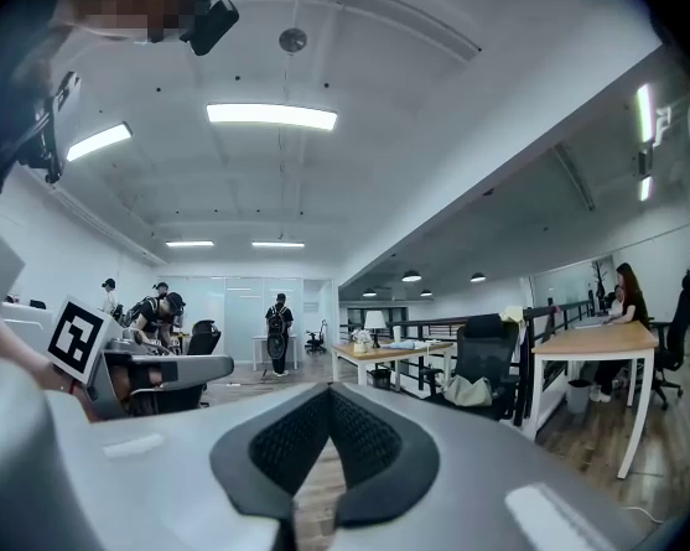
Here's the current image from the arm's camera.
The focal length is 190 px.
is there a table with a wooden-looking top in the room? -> yes, there's a table with a wooden-looking top.
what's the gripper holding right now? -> it isn't holding anything, there's just empty space between the jaws.
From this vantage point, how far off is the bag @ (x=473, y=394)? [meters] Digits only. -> 0.90
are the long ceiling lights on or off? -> they're on
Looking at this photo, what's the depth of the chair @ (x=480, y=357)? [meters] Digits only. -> 1.20
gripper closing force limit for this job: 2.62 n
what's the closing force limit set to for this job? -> 2.62 n
